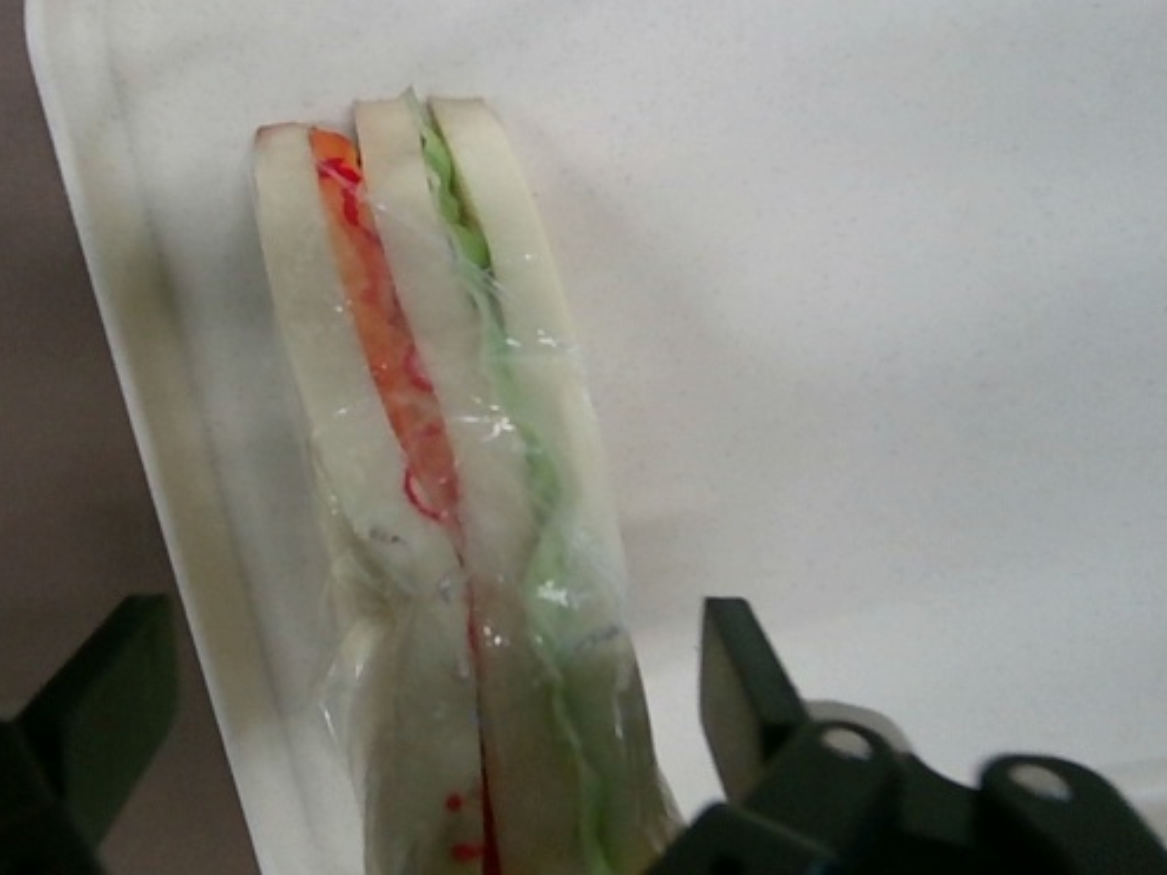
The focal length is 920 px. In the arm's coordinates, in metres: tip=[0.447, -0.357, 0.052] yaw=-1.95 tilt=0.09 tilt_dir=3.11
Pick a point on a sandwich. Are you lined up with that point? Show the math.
Sandwich: pixel (451, 524)
Spot straight below the gripper: (445, 614)
Offset right in the image ≈ 0.003 m
Offset up in the image ≈ 0.023 m
Image right, in the arm's axes = (cos(yaw), sin(yaw)) = (cos(-1.95), sin(-1.95)) = (-0.370, -0.929)
Image up, in the arm's axes = (-sin(yaw), cos(yaw)) = (0.929, -0.370)
Move = offset right * image right + offset up * image up = 0.003 * (-0.370, -0.929) + 0.023 * (0.929, -0.370) = (0.020, -0.011) m
Target = tip + move = (0.447, -0.357) + (0.020, -0.011) = (0.467, -0.368) m
Distance to move = sqrt(0.020^2 + (-0.011)^2) = 0.023 m
Lined up (within 0.02 m)? 0.023 >= 0.02, so no
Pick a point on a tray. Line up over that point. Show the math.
Tray: pixel (885, 215)
Spot straight below the gripper: (445, 614)
Offset right in the image ≈ 0.096 m
Offset up in the image ≈ 0.063 m
Image right, in the arm's axes = (cos(yaw), sin(yaw)) = (cos(-1.95), sin(-1.95)) = (-0.370, -0.929)
Image up, in the arm's axes = (-sin(yaw), cos(yaw)) = (0.929, -0.370)
Move = offset right * image right + offset up * image up = 0.096 * (-0.370, -0.929) + 0.063 * (0.929, -0.370) = (0.023, -0.112) m
Target = tip + move = (0.447, -0.357) + (0.023, -0.112) = (0.470, -0.469) m
Distance to move = sqrt(0.023^2 + (-0.112)^2) = 0.114 m
Lined up before moving (within 0.02 m)? 0.114 >= 0.02, so no
